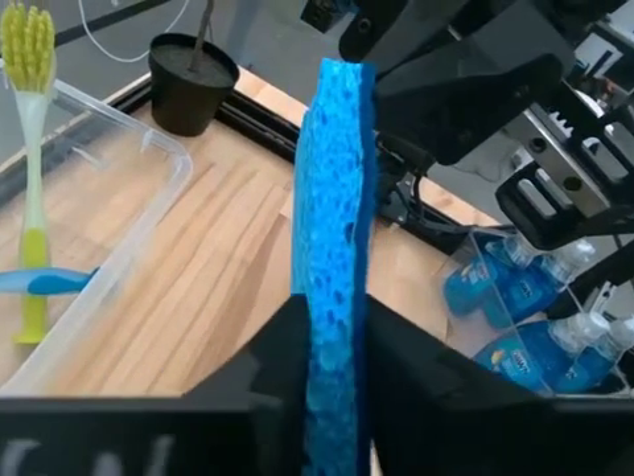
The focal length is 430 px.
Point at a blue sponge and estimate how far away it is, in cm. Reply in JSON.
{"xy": [336, 146], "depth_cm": 10.1}
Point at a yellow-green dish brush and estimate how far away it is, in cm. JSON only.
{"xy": [28, 37], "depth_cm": 30.9}
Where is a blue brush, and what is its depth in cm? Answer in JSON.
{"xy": [40, 282], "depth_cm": 32.6}
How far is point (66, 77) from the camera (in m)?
1.891
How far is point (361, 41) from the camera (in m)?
0.173
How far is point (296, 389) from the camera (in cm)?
7.0
